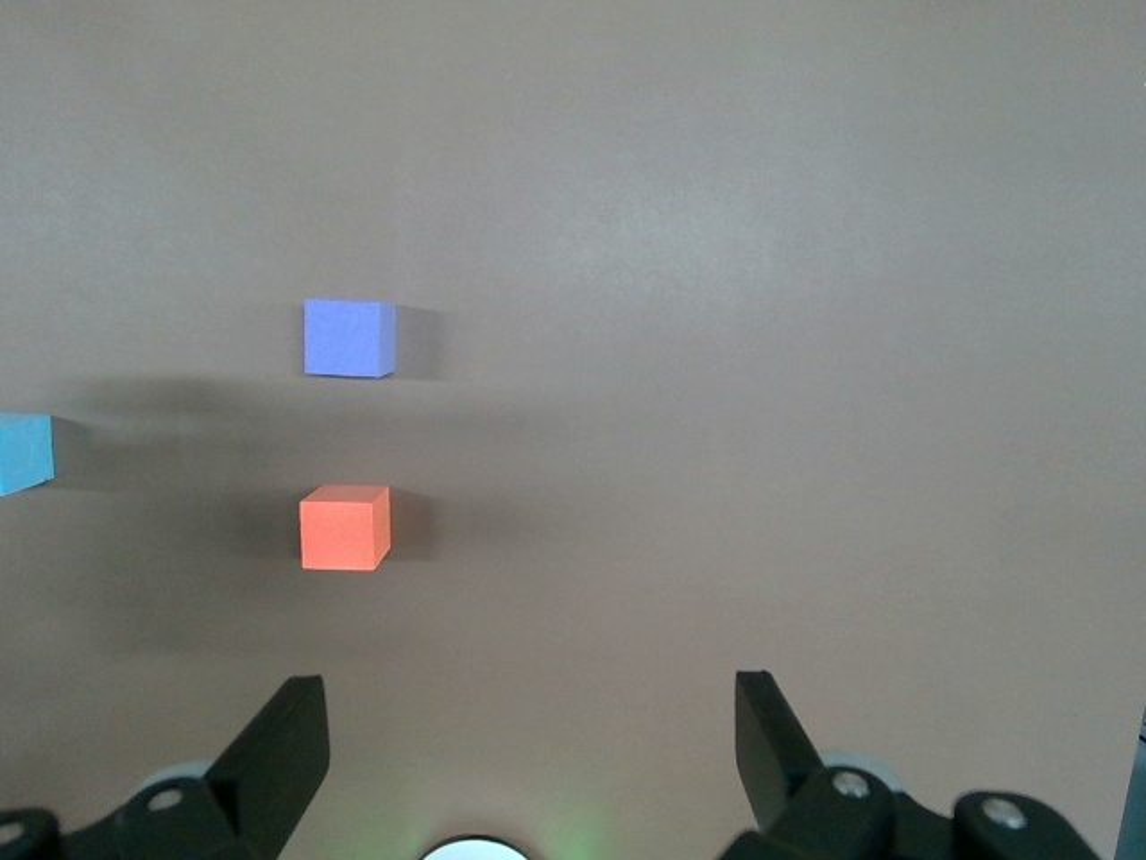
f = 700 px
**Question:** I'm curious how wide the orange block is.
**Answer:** 73 mm, roughly.

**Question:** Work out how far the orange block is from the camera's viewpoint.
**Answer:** Close to 582 mm.

